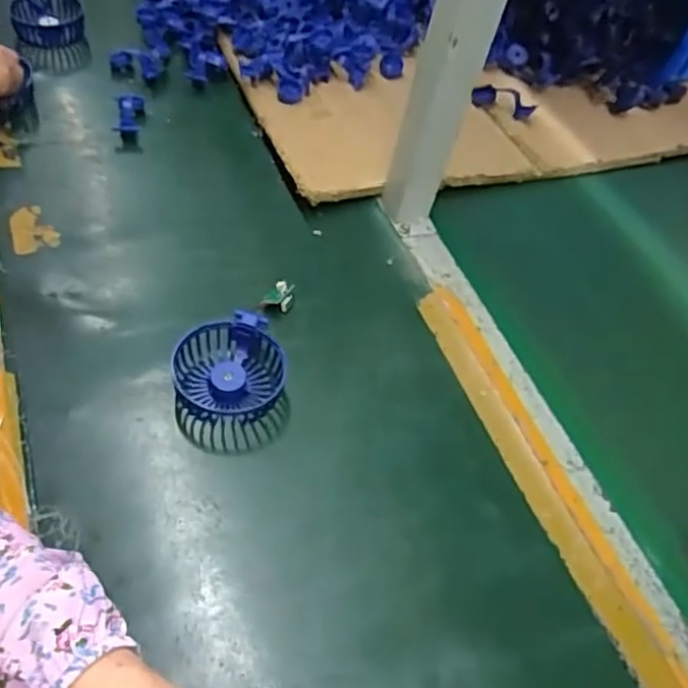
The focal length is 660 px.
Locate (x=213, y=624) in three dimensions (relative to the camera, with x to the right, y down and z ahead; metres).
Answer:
(-0.085, 0.182, 0.405)

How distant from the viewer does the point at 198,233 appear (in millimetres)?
640

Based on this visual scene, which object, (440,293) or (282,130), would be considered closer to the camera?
(440,293)

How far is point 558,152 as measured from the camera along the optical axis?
2.503 feet

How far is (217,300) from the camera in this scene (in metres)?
0.586

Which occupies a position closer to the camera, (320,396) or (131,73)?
(320,396)

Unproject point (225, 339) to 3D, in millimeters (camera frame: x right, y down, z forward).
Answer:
(-99, -3, 534)

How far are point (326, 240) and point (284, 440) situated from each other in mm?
227

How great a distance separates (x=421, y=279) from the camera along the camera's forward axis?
2.097 ft

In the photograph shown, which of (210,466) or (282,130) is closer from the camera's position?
(210,466)

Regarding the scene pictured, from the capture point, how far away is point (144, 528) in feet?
1.427

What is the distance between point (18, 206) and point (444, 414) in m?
0.441

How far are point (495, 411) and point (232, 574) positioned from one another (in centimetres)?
24.7

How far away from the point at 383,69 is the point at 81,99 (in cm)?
35.4

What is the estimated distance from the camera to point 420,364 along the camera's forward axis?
1.874 ft

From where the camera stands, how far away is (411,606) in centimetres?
43.5

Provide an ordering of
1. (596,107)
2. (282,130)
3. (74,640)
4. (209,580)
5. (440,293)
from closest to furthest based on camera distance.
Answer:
(74,640), (209,580), (440,293), (282,130), (596,107)

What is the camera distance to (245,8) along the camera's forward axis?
80.8cm

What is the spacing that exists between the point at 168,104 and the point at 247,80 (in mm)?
94

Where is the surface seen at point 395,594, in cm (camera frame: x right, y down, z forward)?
(3.3, 17.0, 43.9)

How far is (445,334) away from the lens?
593mm

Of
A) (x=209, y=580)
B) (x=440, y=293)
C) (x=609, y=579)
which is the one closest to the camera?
(x=209, y=580)

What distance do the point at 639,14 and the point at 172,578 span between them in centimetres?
81.4
